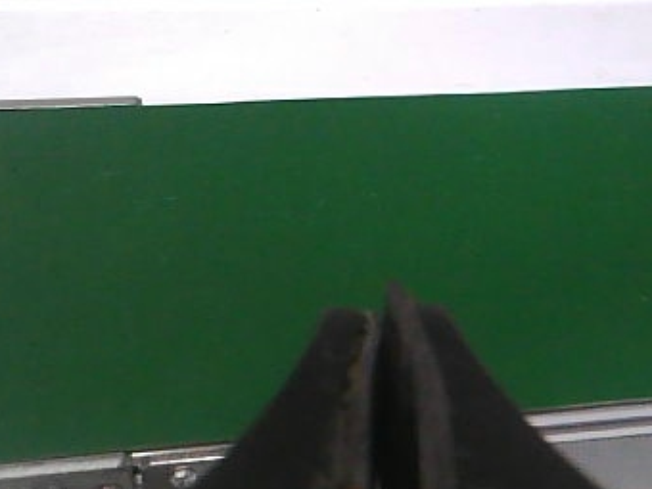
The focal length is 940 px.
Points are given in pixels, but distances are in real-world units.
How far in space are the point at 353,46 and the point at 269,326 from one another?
0.242 metres

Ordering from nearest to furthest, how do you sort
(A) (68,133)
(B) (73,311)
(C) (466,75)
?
(B) (73,311)
(A) (68,133)
(C) (466,75)

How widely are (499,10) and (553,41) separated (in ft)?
0.127

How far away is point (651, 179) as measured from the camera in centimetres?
36.8

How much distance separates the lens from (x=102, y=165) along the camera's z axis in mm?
359

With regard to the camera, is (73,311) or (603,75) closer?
(73,311)

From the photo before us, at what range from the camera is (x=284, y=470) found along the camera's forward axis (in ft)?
0.261

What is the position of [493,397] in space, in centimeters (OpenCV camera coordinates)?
(1.6, 1.5, 9.3)

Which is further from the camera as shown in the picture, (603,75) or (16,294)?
(603,75)

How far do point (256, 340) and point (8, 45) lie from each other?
0.271 metres

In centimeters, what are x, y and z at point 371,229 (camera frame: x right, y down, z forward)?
(1.7, -0.6, 34.6)

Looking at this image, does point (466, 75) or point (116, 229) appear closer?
point (116, 229)

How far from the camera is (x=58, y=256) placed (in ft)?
1.092

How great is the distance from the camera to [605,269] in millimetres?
339

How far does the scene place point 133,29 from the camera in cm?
51.4

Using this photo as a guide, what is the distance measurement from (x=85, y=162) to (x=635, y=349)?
21.1cm

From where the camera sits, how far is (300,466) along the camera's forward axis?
8.0 centimetres

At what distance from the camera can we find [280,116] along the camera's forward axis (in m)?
0.380

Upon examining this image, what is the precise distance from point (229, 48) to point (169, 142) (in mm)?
156

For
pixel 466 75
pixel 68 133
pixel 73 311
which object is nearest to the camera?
pixel 73 311

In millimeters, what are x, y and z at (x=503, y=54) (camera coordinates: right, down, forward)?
(100, -107, 519)

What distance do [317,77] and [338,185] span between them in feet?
0.505

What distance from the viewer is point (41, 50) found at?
498mm
